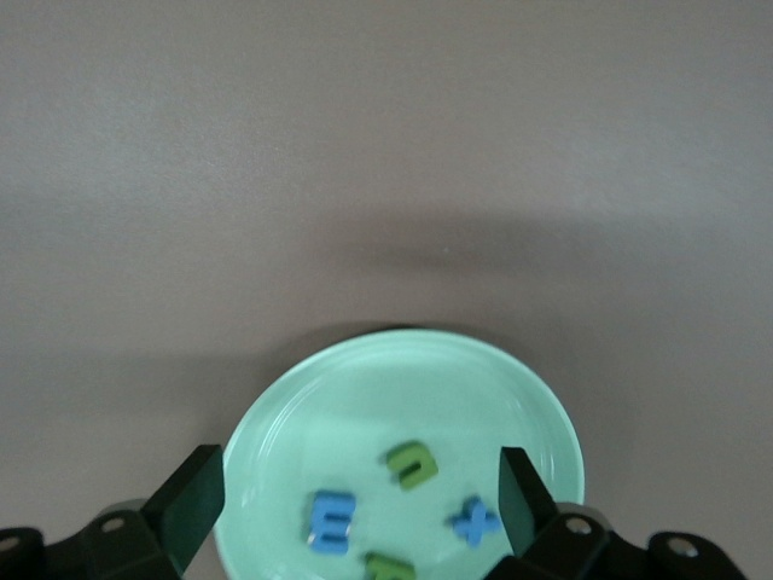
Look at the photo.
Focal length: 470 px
1. Please estimate the fingertips' distance from the mint-green plate seen at (377, 392). Report lengths in mm. Return JSON.
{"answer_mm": 93}
